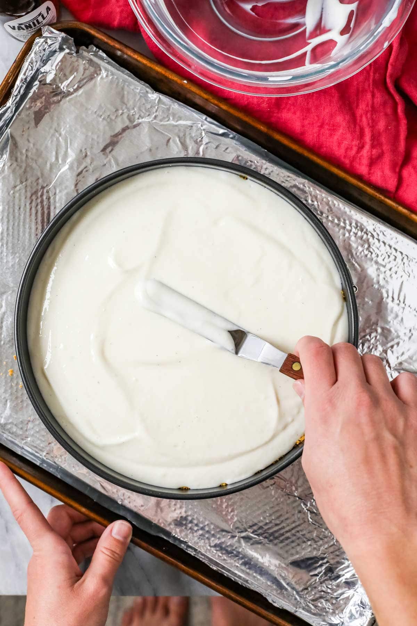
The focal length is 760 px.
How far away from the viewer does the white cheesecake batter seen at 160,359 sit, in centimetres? Estimated at 52.8 centimeters.
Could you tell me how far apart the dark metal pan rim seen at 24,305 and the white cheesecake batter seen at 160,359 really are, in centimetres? Close to 10.4 centimeters.
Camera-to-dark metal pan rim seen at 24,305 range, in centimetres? 53.5 centimeters or so.
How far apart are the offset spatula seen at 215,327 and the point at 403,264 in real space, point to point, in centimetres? Estimated: 17.5 centimeters.
